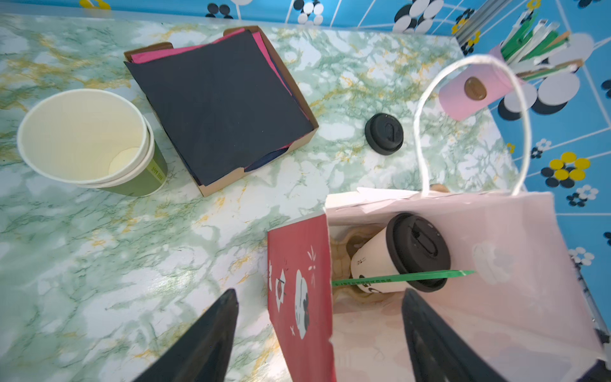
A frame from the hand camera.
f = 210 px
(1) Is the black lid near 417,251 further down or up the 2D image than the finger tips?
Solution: In the 2D image, the black lid near 417,251 appears further up.
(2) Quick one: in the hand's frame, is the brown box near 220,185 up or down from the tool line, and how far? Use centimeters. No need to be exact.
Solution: The up/down offset of the brown box near 220,185 from the tool axis, in gripper coordinates, is 6 centimeters down.
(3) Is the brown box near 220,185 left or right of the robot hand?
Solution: The brown box near 220,185 lies to the gripper's left.
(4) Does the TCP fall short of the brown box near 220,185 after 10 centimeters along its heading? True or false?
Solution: true
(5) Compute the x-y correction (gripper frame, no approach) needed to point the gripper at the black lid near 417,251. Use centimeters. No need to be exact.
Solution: The alignment correction needed for the black lid near 417,251 in gripper coordinates is 12 centimeters right and 10 centimeters down.
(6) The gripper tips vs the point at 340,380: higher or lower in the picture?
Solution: The gripper tips are higher in the picture.
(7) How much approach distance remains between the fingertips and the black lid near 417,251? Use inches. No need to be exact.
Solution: Ignoring sideways offset, the black lid near 417,251 is ahead of the fingertips along the approach axis by 5 inches.
